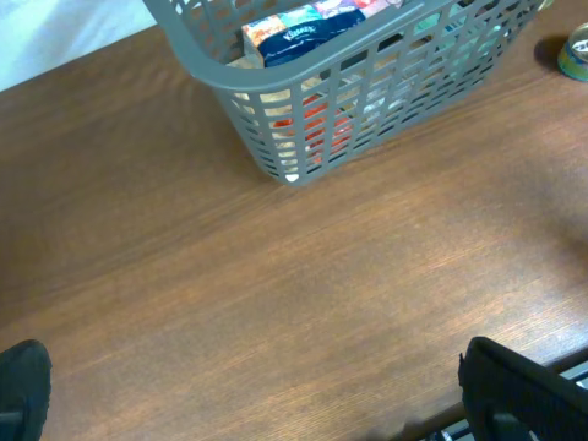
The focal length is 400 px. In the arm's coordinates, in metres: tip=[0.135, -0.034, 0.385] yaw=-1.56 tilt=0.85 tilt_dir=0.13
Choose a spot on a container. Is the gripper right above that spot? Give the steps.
Container: pixel (384, 75)
Where the gripper would land: (312, 380)
Gap right in the picture ≈ 0.085 m
Gap up in the picture ≈ 0.277 m
Picture right, in the arm's axes = (cos(yaw), sin(yaw)) = (cos(-1.56), sin(-1.56)) = (0.011, -1.000)
Picture up, in the arm's axes = (-sin(yaw), cos(yaw)) = (1.000, 0.011)
Move = gap right × picture right + gap up × picture up = 0.085 × (0.011, -1.000) + 0.277 × (1.000, 0.011) = (0.278, -0.082) m
Goal = tip + move = (0.135, -0.034) + (0.278, -0.082) = (0.413, -0.116) m
Length of the move = √(0.278² + (-0.082)²) = 0.290 m
Lined up (within 0.02 m)? 0.290 ≥ 0.02, so no
